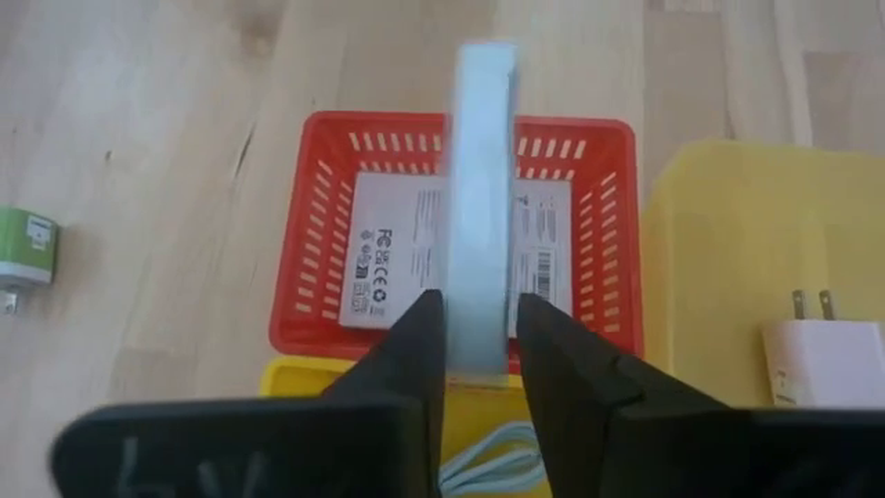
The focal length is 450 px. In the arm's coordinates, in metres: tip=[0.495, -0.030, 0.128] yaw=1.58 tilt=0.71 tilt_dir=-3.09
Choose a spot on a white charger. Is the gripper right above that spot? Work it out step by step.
White charger: at (816, 363)
Going straight down, the gripper lands at: (485, 325)
Gap right in the image ≈ 0.155 m
Gap up in the image ≈ 0.000 m
Image right, in the arm's axes = (cos(yaw), sin(yaw)) = (cos(1.58), sin(1.58)) = (-0.009, 1.000)
Image up, in the arm's axes = (-sin(yaw), cos(yaw)) = (-1.000, -0.009)
Move = gap right * image right + gap up * image up = 0.155 * (-0.009, 1.000) + 0.000 * (-1.000, -0.009) = (-0.001, 0.155) m
Goal = tip + move = (0.495, -0.030) + (-0.001, 0.155) = (0.494, 0.125) m
Distance to move = sqrt((-0.001)^2 + 0.155^2) = 0.155 m
Lined up (within 0.02 m)? 0.155 >= 0.02, so no
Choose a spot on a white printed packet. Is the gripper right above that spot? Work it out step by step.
White printed packet: at (483, 208)
Going straight down, the gripper lands at: (485, 325)
Gap right in the image ≈ 0.000 m
Gap up in the image ≈ 0.027 m
Image right, in the arm's axes = (cos(yaw), sin(yaw)) = (cos(1.58), sin(1.58)) = (-0.009, 1.000)
Image up, in the arm's axes = (-sin(yaw), cos(yaw)) = (-1.000, -0.009)
Move = gap right * image right + gap up * image up = 0.000 * (-0.009, 1.000) + 0.027 * (-1.000, -0.009) = (-0.027, 0.000) m
Goal = tip + move = (0.495, -0.030) + (-0.027, 0.000) = (0.468, -0.030) m
Distance to move = sqrt((-0.027)^2 + 0.000^2) = 0.027 m
Lined up (within 0.02 m)? 0.027 >= 0.02, so no
